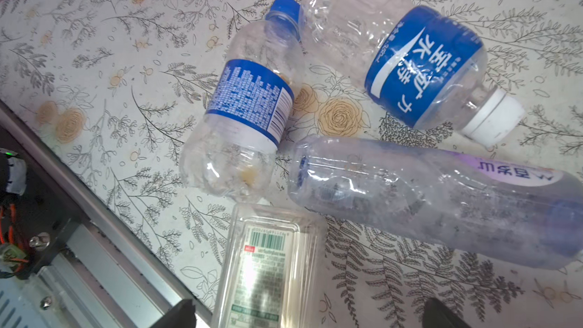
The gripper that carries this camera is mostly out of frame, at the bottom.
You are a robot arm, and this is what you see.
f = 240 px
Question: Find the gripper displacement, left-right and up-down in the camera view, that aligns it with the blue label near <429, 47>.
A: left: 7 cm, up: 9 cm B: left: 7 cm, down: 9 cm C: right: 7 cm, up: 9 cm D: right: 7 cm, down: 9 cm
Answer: C

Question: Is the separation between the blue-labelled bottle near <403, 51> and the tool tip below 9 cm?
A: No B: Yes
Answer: A

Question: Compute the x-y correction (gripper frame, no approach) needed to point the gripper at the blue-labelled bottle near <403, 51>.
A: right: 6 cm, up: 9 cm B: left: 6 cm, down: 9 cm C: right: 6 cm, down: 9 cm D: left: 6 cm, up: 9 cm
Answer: A

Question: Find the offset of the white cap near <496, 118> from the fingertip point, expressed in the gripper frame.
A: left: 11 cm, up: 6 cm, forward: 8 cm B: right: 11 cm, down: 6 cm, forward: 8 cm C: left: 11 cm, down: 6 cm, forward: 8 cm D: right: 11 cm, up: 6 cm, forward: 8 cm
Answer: D

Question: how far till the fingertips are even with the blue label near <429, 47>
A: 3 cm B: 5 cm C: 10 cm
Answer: C

